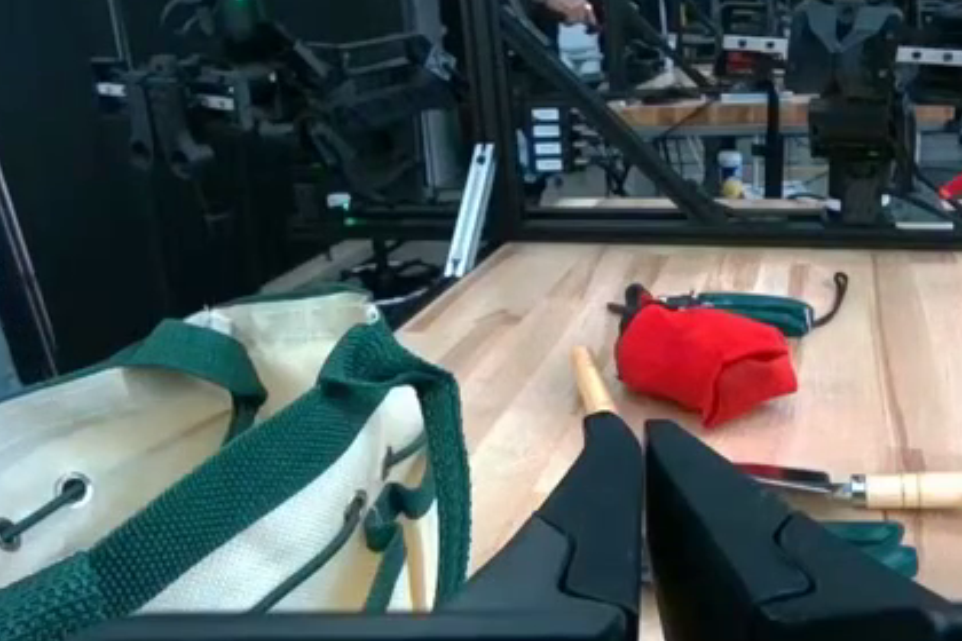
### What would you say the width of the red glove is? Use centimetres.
6.1

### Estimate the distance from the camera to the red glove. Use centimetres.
42.6

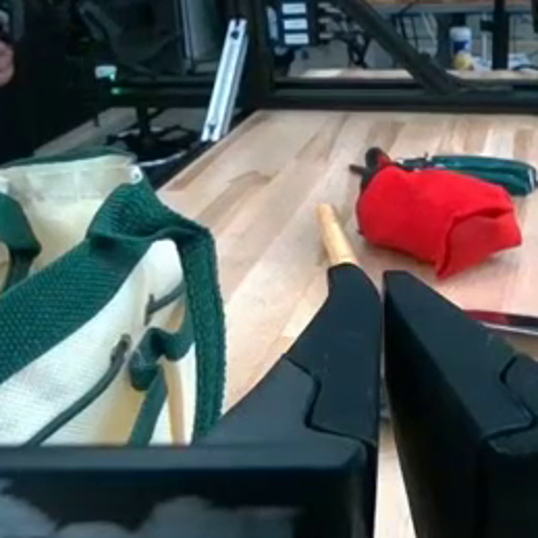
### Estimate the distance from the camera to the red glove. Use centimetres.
42.6

